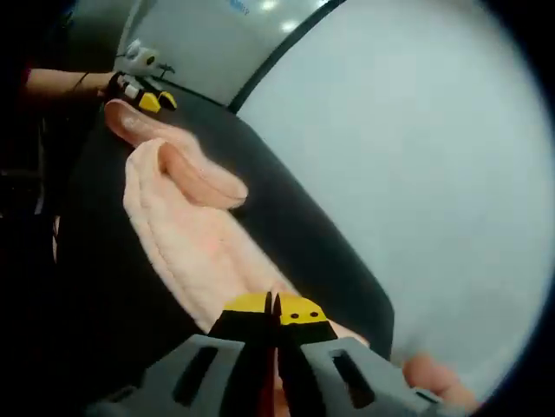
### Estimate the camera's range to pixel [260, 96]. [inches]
34.8

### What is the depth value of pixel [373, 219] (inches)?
22.7

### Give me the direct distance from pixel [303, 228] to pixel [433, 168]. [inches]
19.6

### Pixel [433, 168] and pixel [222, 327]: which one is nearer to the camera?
pixel [222, 327]

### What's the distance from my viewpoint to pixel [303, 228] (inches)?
16.8

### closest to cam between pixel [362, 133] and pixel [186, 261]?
pixel [186, 261]

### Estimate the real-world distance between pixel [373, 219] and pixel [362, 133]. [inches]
12.6

